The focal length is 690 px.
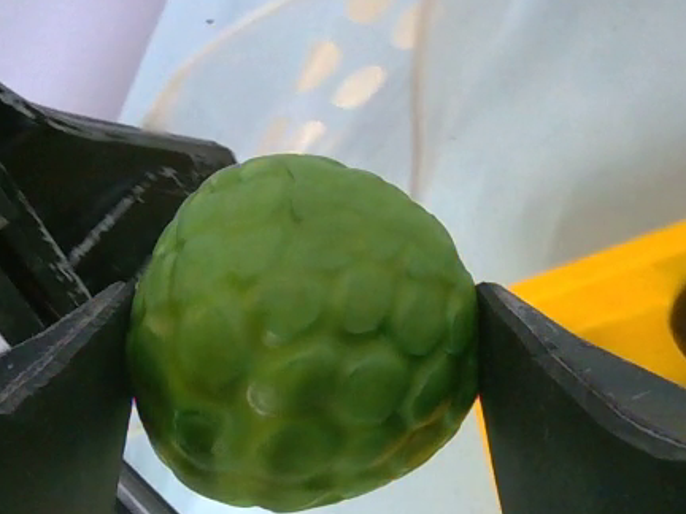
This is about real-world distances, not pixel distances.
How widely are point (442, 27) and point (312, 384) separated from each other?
387mm

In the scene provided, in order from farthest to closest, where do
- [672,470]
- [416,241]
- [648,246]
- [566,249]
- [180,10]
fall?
[180,10] → [566,249] → [648,246] → [416,241] → [672,470]

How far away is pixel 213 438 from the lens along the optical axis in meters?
0.12

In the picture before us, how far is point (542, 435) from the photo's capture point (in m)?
0.11

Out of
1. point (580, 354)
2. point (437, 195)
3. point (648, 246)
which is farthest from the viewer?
point (437, 195)

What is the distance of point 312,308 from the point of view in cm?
11.2

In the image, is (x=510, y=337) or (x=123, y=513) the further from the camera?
(x=123, y=513)

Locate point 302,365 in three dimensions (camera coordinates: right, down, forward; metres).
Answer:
(-0.007, 0.017, 0.111)

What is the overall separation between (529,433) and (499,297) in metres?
0.03

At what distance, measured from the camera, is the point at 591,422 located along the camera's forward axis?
8.9 centimetres

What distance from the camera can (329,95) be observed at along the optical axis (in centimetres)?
50.1

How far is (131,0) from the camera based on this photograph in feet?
2.27

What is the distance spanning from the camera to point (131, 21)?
698 mm

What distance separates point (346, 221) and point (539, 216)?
0.28 meters

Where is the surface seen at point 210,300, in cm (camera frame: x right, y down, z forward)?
(-2.2, 0.7, 11.4)

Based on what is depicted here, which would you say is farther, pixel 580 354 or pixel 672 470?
pixel 580 354

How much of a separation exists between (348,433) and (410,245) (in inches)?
1.35

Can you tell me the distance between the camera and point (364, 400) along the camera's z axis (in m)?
0.11

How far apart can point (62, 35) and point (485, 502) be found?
57.3 cm

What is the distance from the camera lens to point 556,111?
38.8 centimetres

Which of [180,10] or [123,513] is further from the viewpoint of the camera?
[180,10]

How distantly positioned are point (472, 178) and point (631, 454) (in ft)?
1.12

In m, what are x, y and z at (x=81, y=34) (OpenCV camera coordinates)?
(-0.264, -0.226, 0.667)
